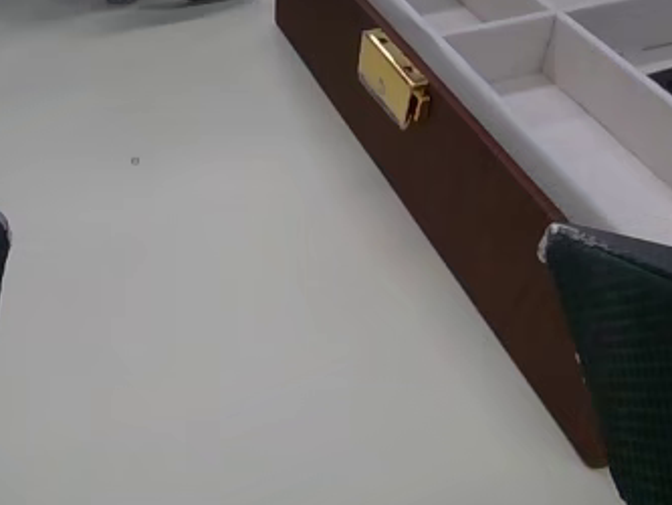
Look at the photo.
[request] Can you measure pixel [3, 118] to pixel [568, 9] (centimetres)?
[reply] It's about 21.5 centimetres.
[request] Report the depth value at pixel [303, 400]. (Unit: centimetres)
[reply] The camera is 20.7 centimetres from pixel [303, 400].
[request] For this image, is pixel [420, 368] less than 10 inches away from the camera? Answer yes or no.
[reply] yes
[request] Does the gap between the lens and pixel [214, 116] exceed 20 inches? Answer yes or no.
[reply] no
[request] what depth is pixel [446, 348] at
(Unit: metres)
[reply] Close to 0.224 metres.
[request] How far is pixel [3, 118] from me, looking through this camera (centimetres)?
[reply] 28.0 centimetres or so.
